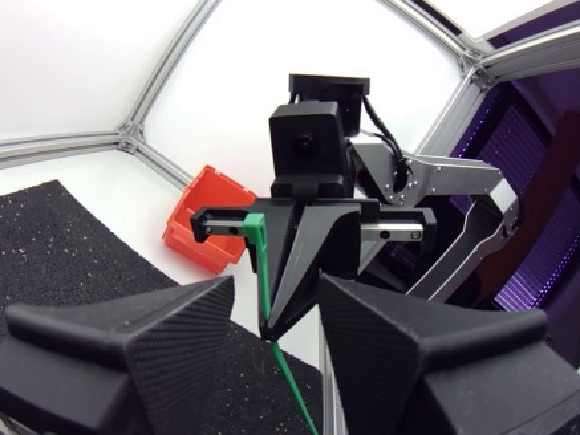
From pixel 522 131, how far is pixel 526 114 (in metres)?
0.171

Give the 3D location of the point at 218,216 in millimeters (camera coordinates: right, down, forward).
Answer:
(-51, 0, 210)

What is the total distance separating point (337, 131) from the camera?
0.583 ft

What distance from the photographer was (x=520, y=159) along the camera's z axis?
215.9 centimetres

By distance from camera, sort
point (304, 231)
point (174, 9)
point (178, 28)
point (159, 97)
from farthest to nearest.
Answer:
1. point (159, 97)
2. point (178, 28)
3. point (174, 9)
4. point (304, 231)

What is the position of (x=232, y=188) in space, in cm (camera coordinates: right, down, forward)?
(-13.2, -6.6, 68.5)

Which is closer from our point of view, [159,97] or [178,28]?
[178,28]

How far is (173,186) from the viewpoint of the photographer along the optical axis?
768mm

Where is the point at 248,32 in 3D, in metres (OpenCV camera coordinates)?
(-0.104, -0.487, 0.682)

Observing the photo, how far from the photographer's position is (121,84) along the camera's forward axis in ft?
2.014

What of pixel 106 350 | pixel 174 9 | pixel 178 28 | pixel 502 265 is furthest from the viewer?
pixel 502 265

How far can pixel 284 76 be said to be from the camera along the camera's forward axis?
27.99 inches

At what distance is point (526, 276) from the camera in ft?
7.592

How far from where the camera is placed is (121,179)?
614 millimetres

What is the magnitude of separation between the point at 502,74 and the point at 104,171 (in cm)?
100.7

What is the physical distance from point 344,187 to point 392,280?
1.506 m

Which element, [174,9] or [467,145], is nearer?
[174,9]

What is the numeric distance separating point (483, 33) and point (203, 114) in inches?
30.34

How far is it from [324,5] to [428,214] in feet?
2.376

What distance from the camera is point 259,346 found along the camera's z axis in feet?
1.468

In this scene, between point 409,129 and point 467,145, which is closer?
point 409,129

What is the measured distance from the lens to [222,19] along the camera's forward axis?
26.51 inches

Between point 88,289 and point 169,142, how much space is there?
0.565 m
